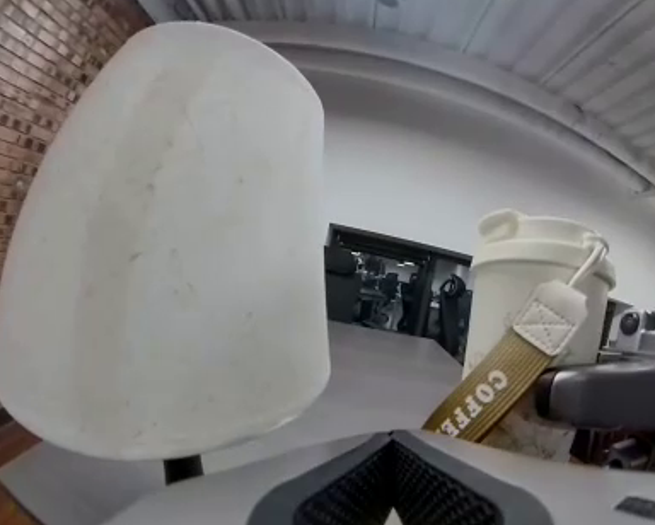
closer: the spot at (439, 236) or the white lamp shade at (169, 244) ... white lamp shade at (169, 244)
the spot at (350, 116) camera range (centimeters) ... 211
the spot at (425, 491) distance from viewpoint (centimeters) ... 6
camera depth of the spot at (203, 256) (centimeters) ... 8
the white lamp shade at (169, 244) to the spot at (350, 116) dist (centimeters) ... 239
